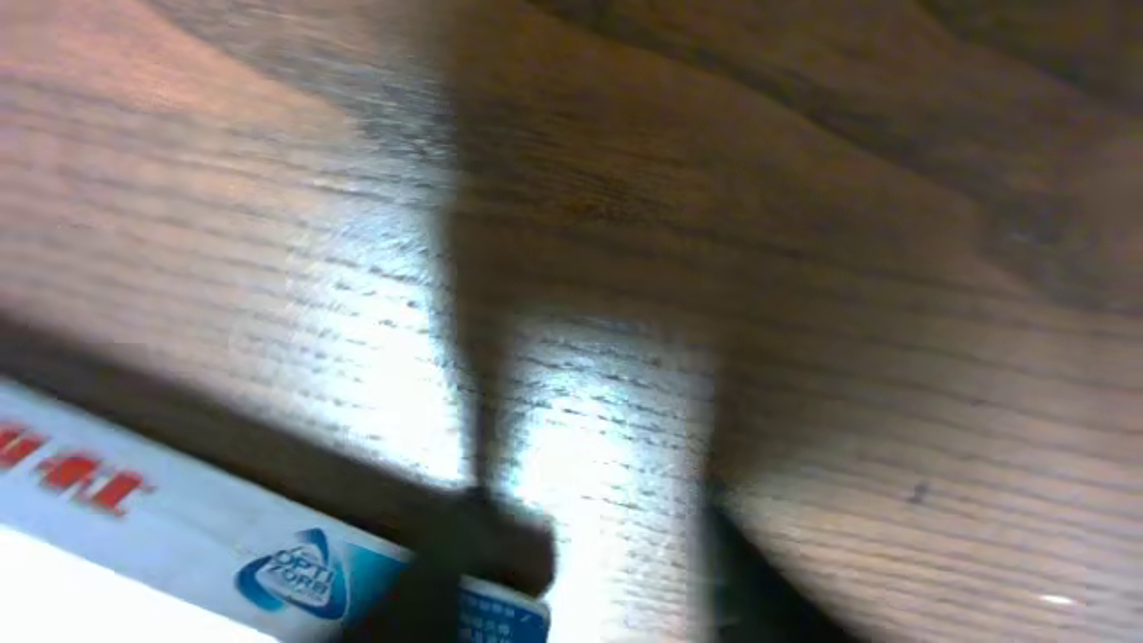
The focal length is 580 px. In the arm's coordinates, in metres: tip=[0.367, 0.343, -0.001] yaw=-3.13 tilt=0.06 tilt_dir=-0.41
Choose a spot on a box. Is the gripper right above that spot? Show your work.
Box: pixel (161, 518)
Going straight down, the gripper lands at: (566, 515)
Offset right in the image ≈ -0.063 m
Offset up in the image ≈ 0.005 m
Image right, in the arm's axes = (cos(yaw), sin(yaw)) = (cos(-3.13), sin(-3.13)) = (-1.000, -0.012)
Image up, in the arm's axes = (-sin(yaw), cos(yaw)) = (0.012, -1.000)
Move = offset right × image right + offset up × image up = -0.063 × (-1.000, -0.012) + 0.005 × (0.012, -1.000) = (0.063, -0.004) m
Goal = tip + move = (0.367, 0.343) + (0.063, -0.004) = (0.430, 0.339) m
Length of the move = √(0.063² + (-0.004)²) = 0.063 m
Lined up (within 0.02 m)? 0.063 ≥ 0.02, so no
